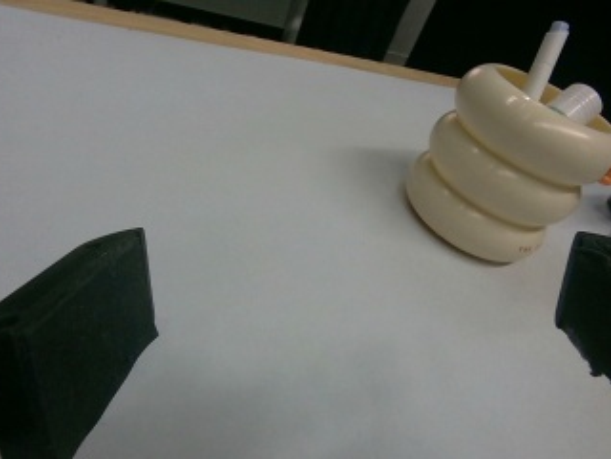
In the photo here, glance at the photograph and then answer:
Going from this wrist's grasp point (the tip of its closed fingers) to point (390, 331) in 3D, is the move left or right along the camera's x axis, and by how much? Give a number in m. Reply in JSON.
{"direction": "right", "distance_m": 0.029}

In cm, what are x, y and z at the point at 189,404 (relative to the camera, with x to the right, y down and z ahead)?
(-3.9, 6.0, 14.2)

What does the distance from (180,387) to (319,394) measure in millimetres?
53

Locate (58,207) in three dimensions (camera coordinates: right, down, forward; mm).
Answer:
(-110, -10, 186)

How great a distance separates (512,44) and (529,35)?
0.05 meters

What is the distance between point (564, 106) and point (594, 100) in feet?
0.06

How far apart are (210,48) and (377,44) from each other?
2.59m

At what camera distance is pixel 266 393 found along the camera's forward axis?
0.506ft

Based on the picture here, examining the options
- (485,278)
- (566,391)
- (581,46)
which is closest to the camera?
(566,391)

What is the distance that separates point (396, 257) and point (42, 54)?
0.26m

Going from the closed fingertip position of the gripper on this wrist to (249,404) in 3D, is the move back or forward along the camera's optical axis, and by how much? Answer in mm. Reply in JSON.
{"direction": "forward", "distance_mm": 35}

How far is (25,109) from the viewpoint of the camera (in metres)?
0.23

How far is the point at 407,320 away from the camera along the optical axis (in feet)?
0.68

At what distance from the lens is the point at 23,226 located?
0.565ft

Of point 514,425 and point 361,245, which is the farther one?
point 361,245

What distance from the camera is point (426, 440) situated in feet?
0.53

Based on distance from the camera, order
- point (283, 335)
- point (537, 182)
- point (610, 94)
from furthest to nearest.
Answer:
1. point (610, 94)
2. point (537, 182)
3. point (283, 335)

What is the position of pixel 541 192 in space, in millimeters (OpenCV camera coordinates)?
(134, -21, 232)

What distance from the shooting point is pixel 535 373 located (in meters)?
0.21

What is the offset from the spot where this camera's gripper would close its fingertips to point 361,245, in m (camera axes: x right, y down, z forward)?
(0.020, 0.002, 0.126)

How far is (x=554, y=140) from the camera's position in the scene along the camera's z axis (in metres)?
0.21

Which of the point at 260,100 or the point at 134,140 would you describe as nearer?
the point at 134,140

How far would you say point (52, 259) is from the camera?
0.17 metres

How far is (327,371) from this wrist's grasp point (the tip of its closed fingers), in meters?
0.08

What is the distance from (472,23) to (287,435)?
139.0 cm

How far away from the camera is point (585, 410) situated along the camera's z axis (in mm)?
203

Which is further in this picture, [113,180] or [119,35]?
[119,35]
